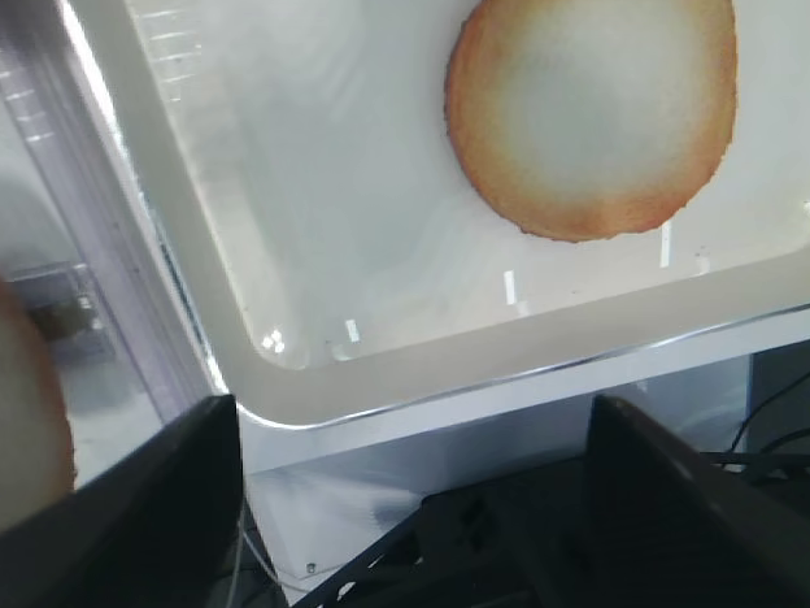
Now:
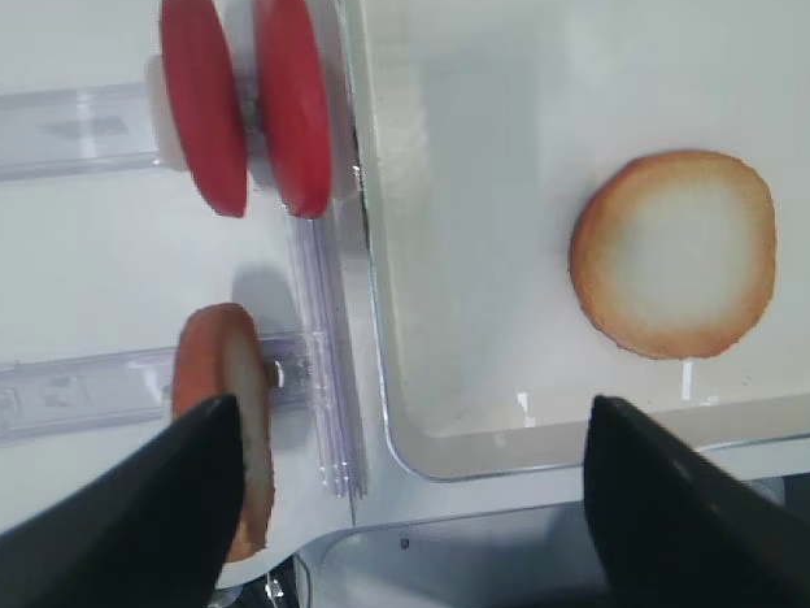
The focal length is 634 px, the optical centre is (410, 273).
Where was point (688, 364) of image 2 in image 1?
[618, 239]
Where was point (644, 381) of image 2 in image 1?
[565, 268]
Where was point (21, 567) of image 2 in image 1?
on the gripper
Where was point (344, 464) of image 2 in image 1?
hidden
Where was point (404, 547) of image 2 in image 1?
hidden
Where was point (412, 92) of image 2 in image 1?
out of view
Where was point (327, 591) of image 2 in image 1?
[274, 492]
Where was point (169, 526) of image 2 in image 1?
on the gripper
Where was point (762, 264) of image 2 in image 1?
[717, 94]
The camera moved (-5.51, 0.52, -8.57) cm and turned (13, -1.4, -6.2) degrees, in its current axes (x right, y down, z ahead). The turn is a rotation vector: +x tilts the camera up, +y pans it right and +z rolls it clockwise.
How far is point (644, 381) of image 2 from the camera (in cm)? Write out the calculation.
In image 1: (565, 268)
Lens distortion: small
Without the rotation = (565, 268) rotated by (-13, 1.4, 6.2) degrees = (578, 433)
Disparity in x = 578 - 644 = -66 px
Pixels from centre = 578 - 410 = 168 px
Depth = (focal length · move right - pixels from centre · move ahead) / disparity = (634 · (-5.51) - 168 · (-8.57)) / (-66) = (-3493.34 - (-1439.76)) / (-66) = -2053.58 / (-66) = 31.1 cm
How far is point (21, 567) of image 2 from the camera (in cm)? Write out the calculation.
In image 1: it moves with the camera, so can't triangulate
Depth by eye ≈ 6.6 cm
